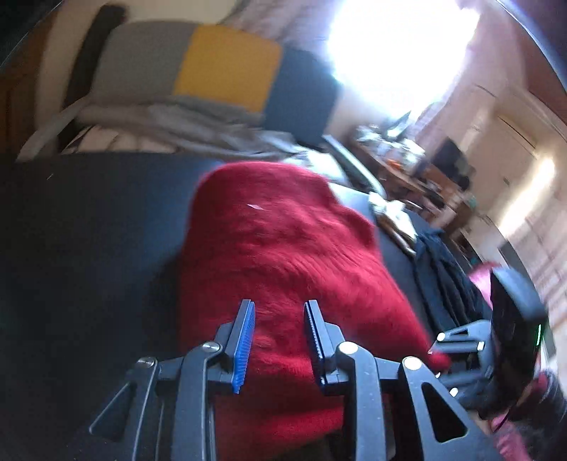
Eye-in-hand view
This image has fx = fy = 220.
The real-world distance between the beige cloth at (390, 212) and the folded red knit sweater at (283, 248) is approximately 47.6 centimetres.
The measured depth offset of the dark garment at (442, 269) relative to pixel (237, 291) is 27.6 centimetres.
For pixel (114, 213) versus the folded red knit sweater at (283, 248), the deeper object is pixel (114, 213).
